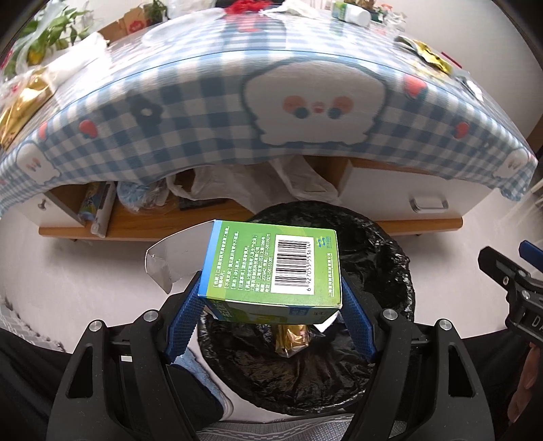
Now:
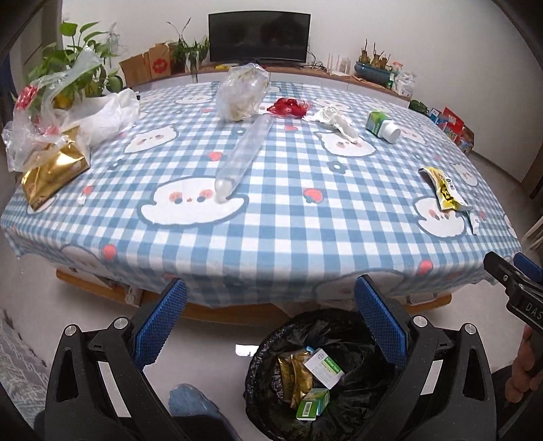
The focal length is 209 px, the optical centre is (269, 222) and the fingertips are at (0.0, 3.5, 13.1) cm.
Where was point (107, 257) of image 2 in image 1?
[42, 134]
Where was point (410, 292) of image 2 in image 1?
[406, 152]
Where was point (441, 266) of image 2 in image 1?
[440, 93]
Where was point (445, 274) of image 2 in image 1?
[451, 117]
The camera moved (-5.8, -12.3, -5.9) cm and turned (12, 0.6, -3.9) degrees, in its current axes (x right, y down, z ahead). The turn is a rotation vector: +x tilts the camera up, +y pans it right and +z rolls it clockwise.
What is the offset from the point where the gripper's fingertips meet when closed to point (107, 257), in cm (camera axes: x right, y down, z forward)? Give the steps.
Same point in image 1: (42, 134)
Lens distortion: too large to triangulate
Depth by eye ≈ 17.4 cm
Right of the camera ≈ -17.7 cm
Down from the camera ≈ 3.8 cm
Offset = (right, down, depth) − fingertips = (-17.7, 3.8, 17.4) − (0.0, 3.5, 13.1) = (-17.7, 0.3, 4.3) cm
Would the fingertips close on that exact spot? no
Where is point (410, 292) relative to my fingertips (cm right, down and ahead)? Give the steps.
Same point in image 1: (406, 152)
Lens distortion: too large to triangulate
Depth by eye ≈ 22.8 cm
Right of the camera ≈ 19.3 cm
Down from the camera ≈ 9.6 cm
Offset = (right, down, depth) − fingertips = (19.3, 9.6, 22.8) − (0.0, 3.5, 13.1) = (19.3, 6.1, 9.7) cm
Would the fingertips close on that exact spot? no
